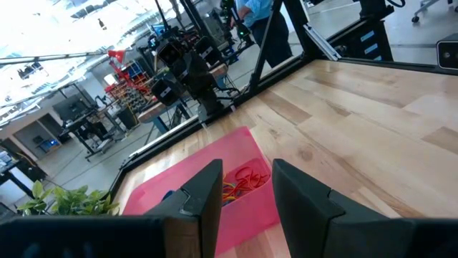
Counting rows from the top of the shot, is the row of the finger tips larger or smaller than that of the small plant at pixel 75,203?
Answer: Smaller.
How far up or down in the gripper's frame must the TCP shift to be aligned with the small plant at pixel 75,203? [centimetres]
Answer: 17.7 centimetres down.
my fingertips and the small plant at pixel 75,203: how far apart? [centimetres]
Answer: 37.3 centimetres.
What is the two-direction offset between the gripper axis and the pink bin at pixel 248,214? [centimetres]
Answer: 1.1 centimetres right, then 13.3 centimetres down.
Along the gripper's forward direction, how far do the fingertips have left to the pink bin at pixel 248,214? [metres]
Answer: 0.130 metres.
